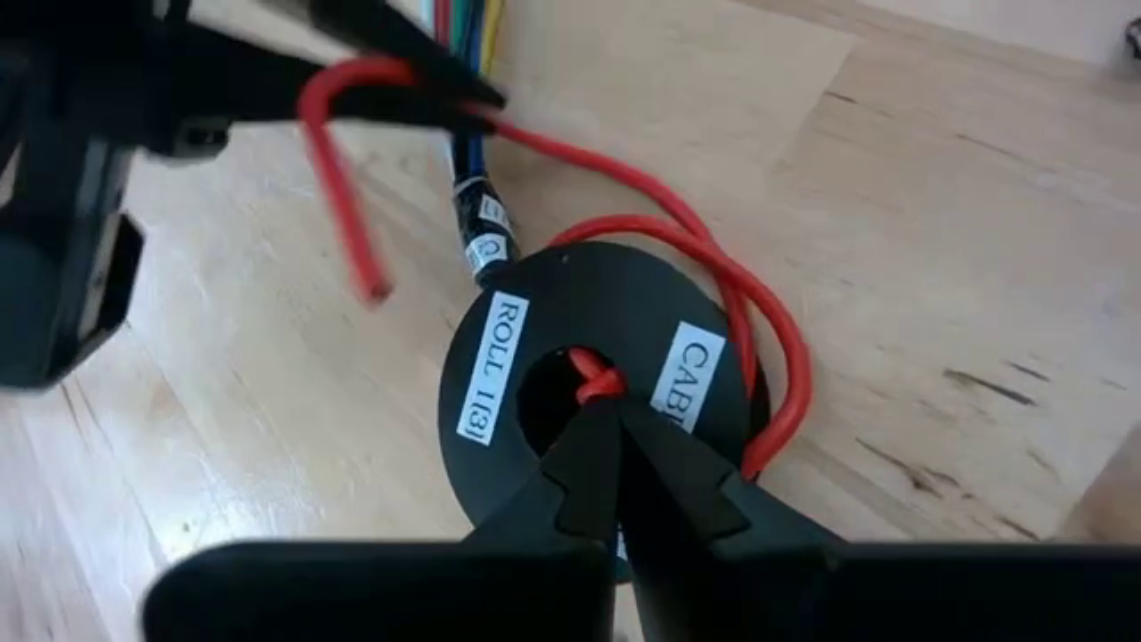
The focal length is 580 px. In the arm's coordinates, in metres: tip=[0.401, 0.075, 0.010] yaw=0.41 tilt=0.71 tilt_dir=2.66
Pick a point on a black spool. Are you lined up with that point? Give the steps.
Black spool: at (596, 384)
Spot straight below the gripper: (657, 416)
Gap right in the image ≈ -0.003 m
Gap up in the image ≈ 0.006 m
Image right, in the arm's axes = (cos(yaw), sin(yaw)) = (cos(0.41), sin(0.41)) = (0.917, 0.399)
Image up, in the arm's axes = (-sin(yaw), cos(yaw)) = (-0.399, 0.917)
Move = gap right * image right + gap up * image up = -0.003 * (0.917, 0.399) + 0.006 * (-0.399, 0.917) = (-0.005, 0.004) m
New position = tip + move = (0.401, 0.075) + (-0.005, 0.004) = (0.396, 0.079) m
Distance to move = sqrt((-0.005)^2 + 0.004^2) = 0.006 m
Lined up (within 0.02 m)? 0.006 < 0.02, so yes
